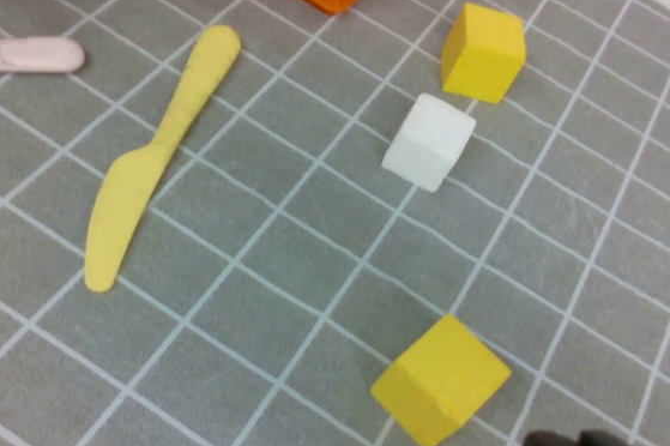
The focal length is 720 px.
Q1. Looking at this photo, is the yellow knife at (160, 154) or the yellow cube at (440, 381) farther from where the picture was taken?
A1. The yellow knife is further.

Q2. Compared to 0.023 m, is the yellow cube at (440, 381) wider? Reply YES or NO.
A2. YES.

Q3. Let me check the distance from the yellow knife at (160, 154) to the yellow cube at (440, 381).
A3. Roughly 0.169 m.

